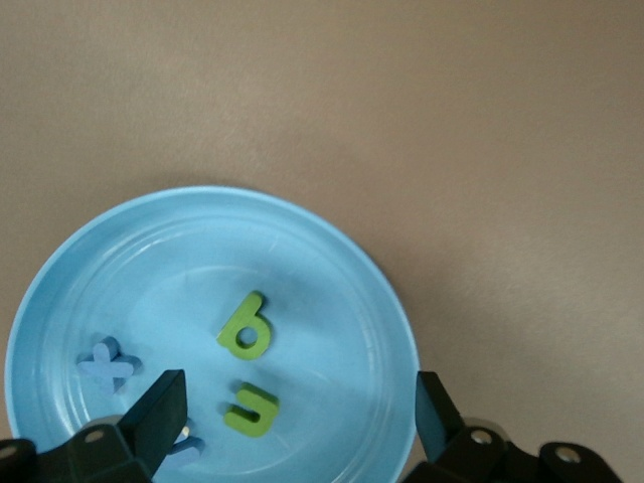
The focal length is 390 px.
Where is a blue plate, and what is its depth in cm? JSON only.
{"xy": [153, 276], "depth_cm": 20.2}
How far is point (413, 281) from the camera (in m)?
0.210
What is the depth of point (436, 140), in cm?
20.3
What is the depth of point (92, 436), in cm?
10.3
